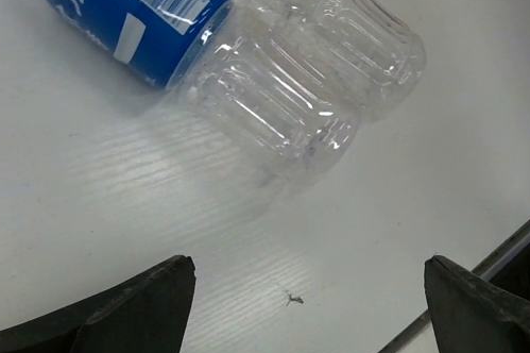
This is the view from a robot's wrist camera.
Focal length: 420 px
[request] Where in the image can you see a blue-label bottle? Return JSON.
[reply] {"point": [132, 6]}
